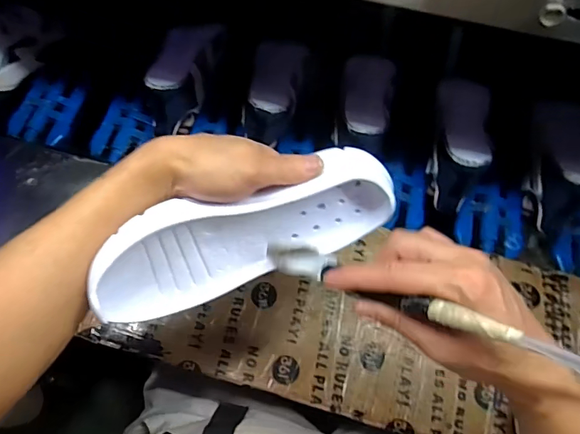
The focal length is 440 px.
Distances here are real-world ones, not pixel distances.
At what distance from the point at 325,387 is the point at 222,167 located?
0.330 meters

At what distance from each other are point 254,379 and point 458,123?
455 millimetres

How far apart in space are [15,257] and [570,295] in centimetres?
64.2

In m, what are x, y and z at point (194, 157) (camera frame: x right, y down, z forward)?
(-0.070, -0.043, 0.318)

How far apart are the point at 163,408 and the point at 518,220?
567 millimetres

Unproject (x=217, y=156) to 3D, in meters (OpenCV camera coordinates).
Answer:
(-0.054, -0.044, 0.318)

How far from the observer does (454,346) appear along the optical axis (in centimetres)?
29.3

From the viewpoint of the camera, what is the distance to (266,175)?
33.4 cm

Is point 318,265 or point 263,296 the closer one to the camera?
point 318,265

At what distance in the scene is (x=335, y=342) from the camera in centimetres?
54.8

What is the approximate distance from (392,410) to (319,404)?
86mm

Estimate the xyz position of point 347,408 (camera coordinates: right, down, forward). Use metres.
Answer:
(0.066, 0.226, 0.522)

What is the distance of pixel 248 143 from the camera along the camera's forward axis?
32.5cm

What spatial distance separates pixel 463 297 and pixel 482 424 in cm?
33.8

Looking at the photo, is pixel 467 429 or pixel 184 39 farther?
pixel 184 39

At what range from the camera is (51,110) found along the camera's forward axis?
0.689 metres

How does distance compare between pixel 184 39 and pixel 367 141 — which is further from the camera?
pixel 184 39

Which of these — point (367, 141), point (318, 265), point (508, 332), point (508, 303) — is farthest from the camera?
point (367, 141)

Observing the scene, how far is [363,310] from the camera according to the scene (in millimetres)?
312

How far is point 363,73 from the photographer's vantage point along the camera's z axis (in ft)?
2.233

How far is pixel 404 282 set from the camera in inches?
11.32

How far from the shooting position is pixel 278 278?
1.856 feet

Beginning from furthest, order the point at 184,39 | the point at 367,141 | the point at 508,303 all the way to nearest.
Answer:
the point at 184,39
the point at 367,141
the point at 508,303
